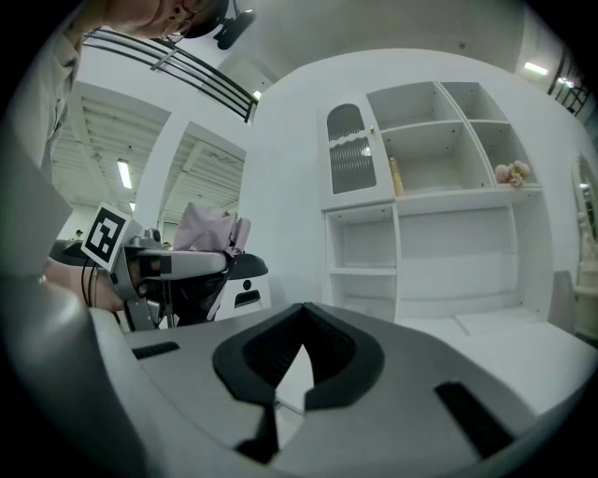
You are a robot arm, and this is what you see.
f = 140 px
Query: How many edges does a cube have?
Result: Twelve edges
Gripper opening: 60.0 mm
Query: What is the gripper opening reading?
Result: The gripper opening reads 60.0 mm.
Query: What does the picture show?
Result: A fisheye view past a gripper's black jaws shows a white desk with shelves, a person leaning in at the upper left, and a device with a black-and-white marker.
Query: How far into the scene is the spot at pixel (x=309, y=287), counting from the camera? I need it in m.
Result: 0.876
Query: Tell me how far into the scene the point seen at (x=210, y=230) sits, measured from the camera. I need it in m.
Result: 0.149
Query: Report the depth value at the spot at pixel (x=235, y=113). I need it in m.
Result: 1.549
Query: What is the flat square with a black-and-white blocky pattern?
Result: It is a fiducial marker, used for visual tracking.
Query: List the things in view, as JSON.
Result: ["gripper", "person", "black-and-white marker", "white shelves", "white desk", "cabinet door", "pink flowers or plush", "pink fabric-like item", "railing", "ceiling lights"]
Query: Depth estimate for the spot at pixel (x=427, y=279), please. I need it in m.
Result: 0.516
